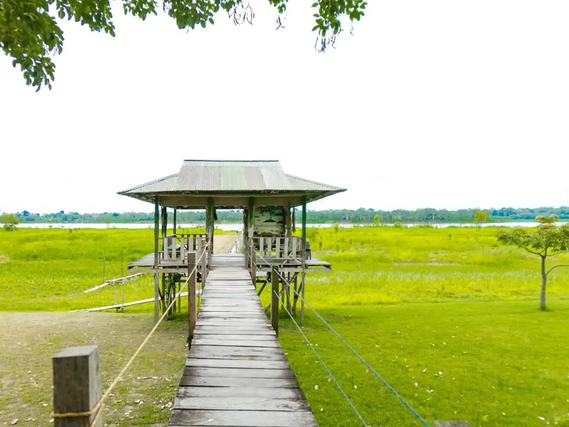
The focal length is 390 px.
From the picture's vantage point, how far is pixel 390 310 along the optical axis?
18.2 m

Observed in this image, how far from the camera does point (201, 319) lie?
7.04m

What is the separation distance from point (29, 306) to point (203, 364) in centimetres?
1981

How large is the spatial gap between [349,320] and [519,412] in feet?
28.7

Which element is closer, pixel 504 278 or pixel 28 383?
pixel 28 383

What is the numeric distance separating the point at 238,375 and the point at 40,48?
604cm

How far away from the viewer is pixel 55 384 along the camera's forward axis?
1.70m

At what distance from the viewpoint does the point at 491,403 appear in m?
8.37

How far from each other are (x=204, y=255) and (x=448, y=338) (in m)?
8.51

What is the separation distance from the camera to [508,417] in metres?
7.69

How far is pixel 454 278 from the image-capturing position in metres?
29.1

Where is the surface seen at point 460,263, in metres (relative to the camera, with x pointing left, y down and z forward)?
(-15.46, 4.79, 37.53)

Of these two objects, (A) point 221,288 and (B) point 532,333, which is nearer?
(A) point 221,288

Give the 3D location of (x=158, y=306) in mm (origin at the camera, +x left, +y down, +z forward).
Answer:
(5467, 4022, 15793)

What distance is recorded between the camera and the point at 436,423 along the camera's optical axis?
6.06ft

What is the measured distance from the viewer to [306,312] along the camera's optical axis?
61.6ft

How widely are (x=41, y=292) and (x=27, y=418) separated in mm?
20502

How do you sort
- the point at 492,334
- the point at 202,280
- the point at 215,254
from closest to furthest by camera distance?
1. the point at 202,280
2. the point at 492,334
3. the point at 215,254

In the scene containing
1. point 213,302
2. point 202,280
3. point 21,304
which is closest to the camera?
point 213,302

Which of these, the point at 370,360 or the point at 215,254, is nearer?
the point at 370,360

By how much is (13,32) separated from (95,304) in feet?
57.9

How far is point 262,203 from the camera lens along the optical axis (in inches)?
625

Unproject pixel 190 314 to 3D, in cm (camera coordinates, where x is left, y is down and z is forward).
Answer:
(184, 196, 713)
